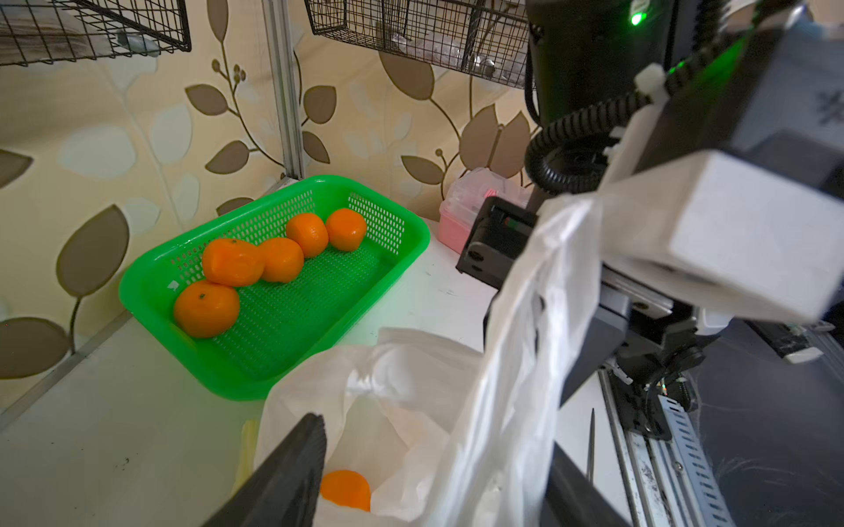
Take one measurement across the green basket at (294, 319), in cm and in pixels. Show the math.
Physical size ≈ 37.1 cm
Edges: (170, 352), (376, 193)
Size in the image = √((376 - 170)² + (352 - 193)²) = 260 px
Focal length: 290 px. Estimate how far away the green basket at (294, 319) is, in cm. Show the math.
Distance = focal length · physical size / size in the image = 290 · 37.1 / 260 = 41.4 cm
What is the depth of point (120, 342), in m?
0.388
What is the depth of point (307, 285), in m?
0.499
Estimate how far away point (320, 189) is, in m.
0.562
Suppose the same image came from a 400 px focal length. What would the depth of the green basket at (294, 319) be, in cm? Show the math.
Distance = focal length · physical size / size in the image = 400 · 37.1 / 260 = 57.1 cm
